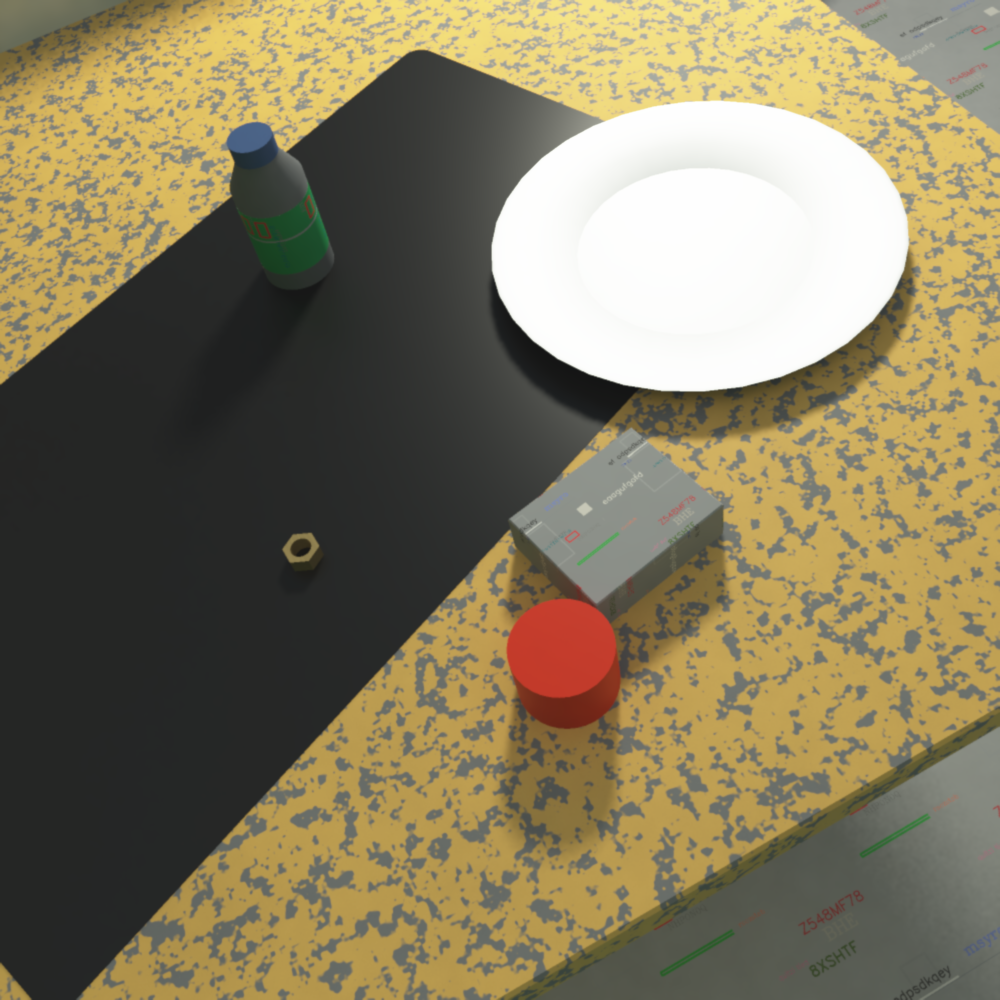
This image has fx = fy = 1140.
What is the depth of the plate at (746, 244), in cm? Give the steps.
True span ≈ 26.8 cm
Edges: (492, 253), (908, 239)
Span in the image = √((908 − 492)² + (253 − 239)²) = 416 px
Distance = focal length × true span / span in the image = 1140 × 26.8 / 416 = 73.4 cm
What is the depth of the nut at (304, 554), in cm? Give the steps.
True span ≈ 2.4 cm
Edges: (293, 535), (313, 569)
Span in the image = √((313 − 293)² + (569 − 535)²) = 39 px
Distance = focal length × true span / span in the image = 1140 × 2.4 / 39 = 70.2 cm
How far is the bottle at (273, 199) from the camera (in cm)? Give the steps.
True span ≈ 11.6 cm
Edges: (245, 124), (306, 286)
Span in the image = √((306 − 245)² + (286 − 124)²) = 173 px
Distance = focal length × true span / span in the image = 1140 × 11.6 / 173 = 76.4 cm
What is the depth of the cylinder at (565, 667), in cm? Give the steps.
True span ≈ 6.5 cm
Edges: (549, 601), (580, 726)
Span in the image = √((580 − 549)² + (726 − 601)²) = 129 px
Distance = focal length × true span / span in the image = 1140 × 6.5 / 129 = 57.4 cm
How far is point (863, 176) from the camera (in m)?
0.76
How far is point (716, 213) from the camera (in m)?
0.78
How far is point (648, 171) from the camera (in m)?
0.81
